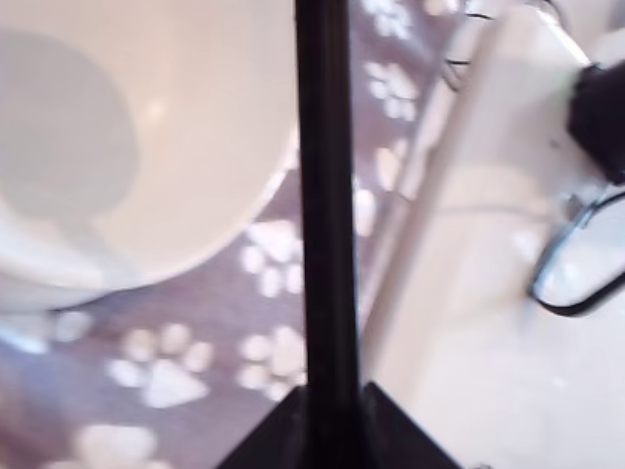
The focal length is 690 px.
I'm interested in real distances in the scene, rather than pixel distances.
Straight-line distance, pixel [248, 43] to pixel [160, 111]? approx. 3.4 cm
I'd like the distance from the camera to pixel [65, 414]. approx. 19.7 cm
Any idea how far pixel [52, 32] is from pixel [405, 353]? approx. 18.0 cm
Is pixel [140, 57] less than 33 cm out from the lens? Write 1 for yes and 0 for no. 1
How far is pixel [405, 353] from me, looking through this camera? approx. 28.5 cm
